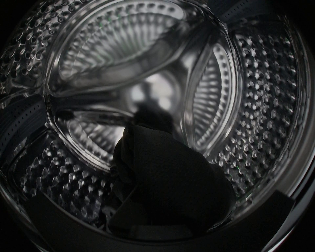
Camera distance of point (105, 79) (mm)?
118 mm.
the depth at point (112, 67) (mm)?
110 mm.
the depth at point (95, 72) (mm)?
110 mm.
Estimate how far from the lens point (122, 50) is. [mm]
100 mm.
How far from the camera would you say point (144, 54) is (mm)?
108 mm.
If you stretched a string from point (112, 67) straight to point (144, 54), how long would it be (mm)?
55 mm.
Measure the straight-line distance from point (95, 72) to point (122, 50). [mm]
58 mm.
What depth does the camera see point (99, 74) at (mm)?
112 mm.
